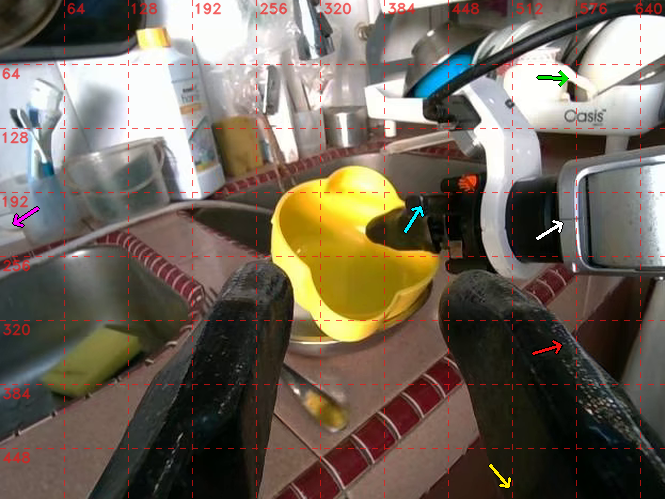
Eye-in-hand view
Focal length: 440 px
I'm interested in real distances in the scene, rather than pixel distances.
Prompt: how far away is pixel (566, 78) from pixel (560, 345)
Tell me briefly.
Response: ~64.4 cm

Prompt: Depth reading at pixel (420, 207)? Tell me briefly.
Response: I'd say 25.7 cm.

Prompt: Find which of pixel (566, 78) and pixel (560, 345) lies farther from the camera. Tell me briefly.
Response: Pixel (566, 78).

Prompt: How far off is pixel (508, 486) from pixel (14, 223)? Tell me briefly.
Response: The distance is about 67.0 cm.

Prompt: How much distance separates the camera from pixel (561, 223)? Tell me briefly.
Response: Approximately 20.7 cm.

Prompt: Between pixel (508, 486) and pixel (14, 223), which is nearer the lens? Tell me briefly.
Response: Pixel (508, 486), it seems.

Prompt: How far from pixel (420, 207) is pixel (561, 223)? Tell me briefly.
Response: Somewhere around 7.8 cm.

